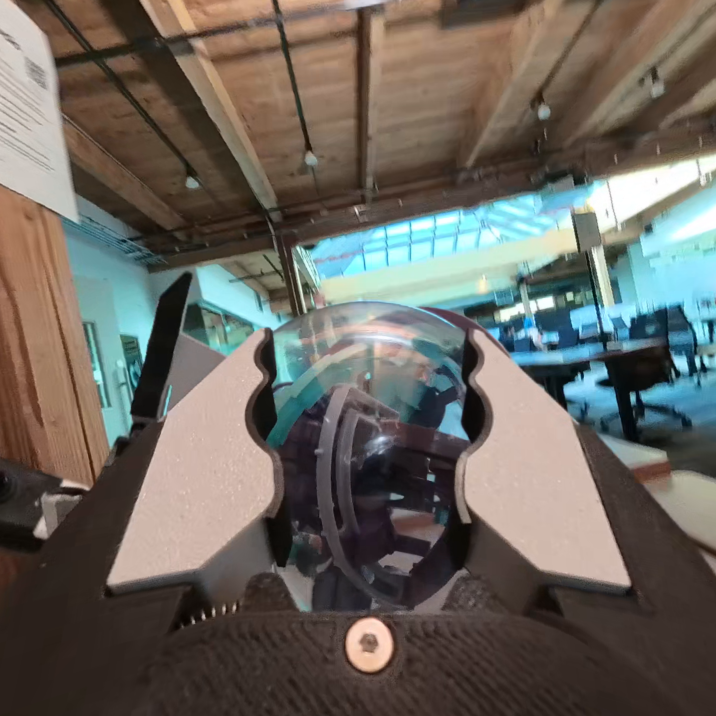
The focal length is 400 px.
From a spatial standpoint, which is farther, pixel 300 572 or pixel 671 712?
pixel 300 572

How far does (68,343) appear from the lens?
79.2 centimetres

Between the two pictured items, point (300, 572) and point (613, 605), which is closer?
point (613, 605)

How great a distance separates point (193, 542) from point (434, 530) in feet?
0.30

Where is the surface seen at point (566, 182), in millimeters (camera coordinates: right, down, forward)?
(2546, -2113, 4873)

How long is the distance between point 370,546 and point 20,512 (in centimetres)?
22.4

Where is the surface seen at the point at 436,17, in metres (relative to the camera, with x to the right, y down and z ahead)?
(0.595, -2.530, 3.052)

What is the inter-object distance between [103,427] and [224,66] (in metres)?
3.32

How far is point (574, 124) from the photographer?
184.62 inches

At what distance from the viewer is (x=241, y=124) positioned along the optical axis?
12.121 feet

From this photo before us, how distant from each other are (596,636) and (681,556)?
22 mm

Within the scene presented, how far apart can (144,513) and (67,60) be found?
3.15 meters

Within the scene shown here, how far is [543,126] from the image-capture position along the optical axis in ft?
16.26

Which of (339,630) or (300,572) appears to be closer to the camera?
(339,630)

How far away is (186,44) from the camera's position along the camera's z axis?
8.379ft

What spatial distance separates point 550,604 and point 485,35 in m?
4.34

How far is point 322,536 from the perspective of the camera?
136 mm

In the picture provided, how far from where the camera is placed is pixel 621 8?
3.31 meters

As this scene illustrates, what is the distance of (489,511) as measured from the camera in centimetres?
6.9

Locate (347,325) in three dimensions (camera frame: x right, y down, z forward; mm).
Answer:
(-4, -12, 158)

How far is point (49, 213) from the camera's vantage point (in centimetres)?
83.1
